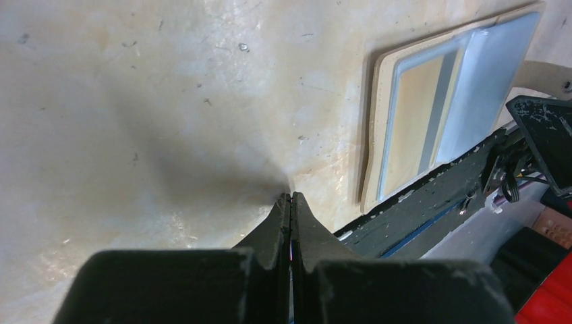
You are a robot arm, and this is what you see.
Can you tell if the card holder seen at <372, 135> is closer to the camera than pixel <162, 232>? No
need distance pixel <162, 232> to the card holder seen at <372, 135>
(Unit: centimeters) 11.5 cm
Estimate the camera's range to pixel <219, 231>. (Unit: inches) 5.4 in
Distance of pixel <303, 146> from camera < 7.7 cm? No
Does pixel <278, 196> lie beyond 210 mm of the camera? No
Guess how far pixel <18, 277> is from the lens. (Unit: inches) 3.8 in
